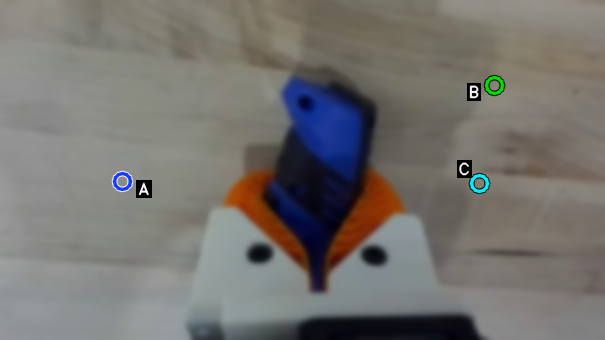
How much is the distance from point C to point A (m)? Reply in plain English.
distance from point C to point A is roughly 0.208 m

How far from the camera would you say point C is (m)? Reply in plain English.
From where the picture was taken, point C is about 0.206 m away.

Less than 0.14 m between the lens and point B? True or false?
false

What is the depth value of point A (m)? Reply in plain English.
The camera sees point A at a depth of 0.196 m.

